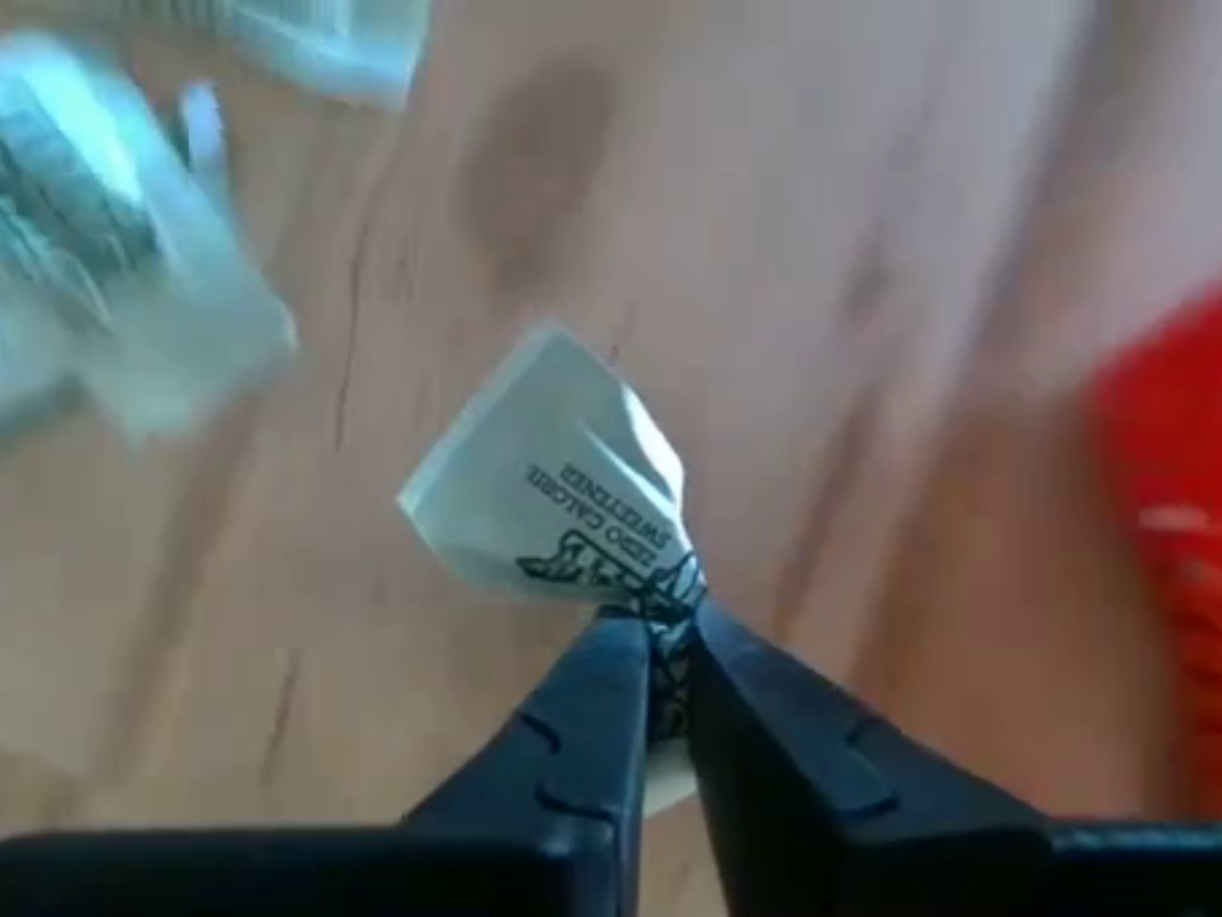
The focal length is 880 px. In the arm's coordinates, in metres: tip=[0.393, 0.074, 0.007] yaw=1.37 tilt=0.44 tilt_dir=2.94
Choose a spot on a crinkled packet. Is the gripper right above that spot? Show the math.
Crinkled packet: pixel (76, 271)
Spot straight below the gripper: (665, 630)
Gap right in the picture ~ -0.078 m
Gap up in the picture ~ 0.047 m
Picture right, in the arm's axes = (cos(yaw), sin(yaw)) = (cos(1.37), sin(1.37)) = (0.199, 0.980)
Picture up, in the arm's axes = (-sin(yaw), cos(yaw)) = (-0.980, 0.199)
Move = gap right * picture right + gap up * picture up = -0.078 * (0.199, 0.980) + 0.047 * (-0.980, 0.199) = (-0.062, -0.067) m
Goal = tip + move = (0.393, 0.074) + (-0.062, -0.067) = (0.331, 0.007) m
Distance to move = sqrt((-0.062)**2 + (-0.067)**2) = 0.091 m
Lined up (within 0.02 m)? 0.091 >= 0.02, so no
